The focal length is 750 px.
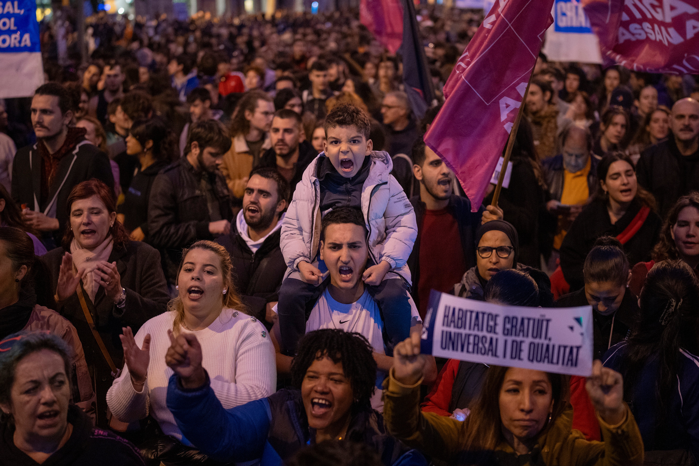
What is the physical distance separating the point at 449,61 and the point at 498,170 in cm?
848

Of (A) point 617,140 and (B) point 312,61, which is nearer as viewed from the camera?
(A) point 617,140

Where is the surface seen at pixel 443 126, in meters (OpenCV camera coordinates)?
(0.54, -0.61, 4.30)

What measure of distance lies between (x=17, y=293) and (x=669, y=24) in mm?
4491

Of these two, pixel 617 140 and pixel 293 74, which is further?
pixel 293 74

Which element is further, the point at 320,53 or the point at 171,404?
the point at 320,53

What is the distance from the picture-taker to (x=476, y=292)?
4254 millimetres

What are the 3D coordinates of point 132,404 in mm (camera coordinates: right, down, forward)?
(-963, 760, 3301)

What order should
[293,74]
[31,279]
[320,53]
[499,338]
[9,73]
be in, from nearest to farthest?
[499,338] → [31,279] → [9,73] → [293,74] → [320,53]

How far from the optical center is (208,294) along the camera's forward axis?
354cm

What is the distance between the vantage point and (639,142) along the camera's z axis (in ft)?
28.3

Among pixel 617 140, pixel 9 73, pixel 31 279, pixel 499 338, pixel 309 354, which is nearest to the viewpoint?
pixel 499 338

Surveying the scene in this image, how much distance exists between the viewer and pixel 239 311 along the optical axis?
12.0 ft

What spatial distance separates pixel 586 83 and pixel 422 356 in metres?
10.8

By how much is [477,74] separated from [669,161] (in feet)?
10.1

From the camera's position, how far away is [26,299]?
12.1 feet

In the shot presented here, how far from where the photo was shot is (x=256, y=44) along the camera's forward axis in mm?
24484

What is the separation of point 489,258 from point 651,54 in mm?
2135

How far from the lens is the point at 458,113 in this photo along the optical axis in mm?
4293

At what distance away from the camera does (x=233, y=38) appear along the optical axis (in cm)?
2814

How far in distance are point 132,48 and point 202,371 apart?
1937 cm

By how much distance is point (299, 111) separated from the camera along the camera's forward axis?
8.21m

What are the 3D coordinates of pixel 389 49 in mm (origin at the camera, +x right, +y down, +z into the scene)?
(517, -2376, 9633)
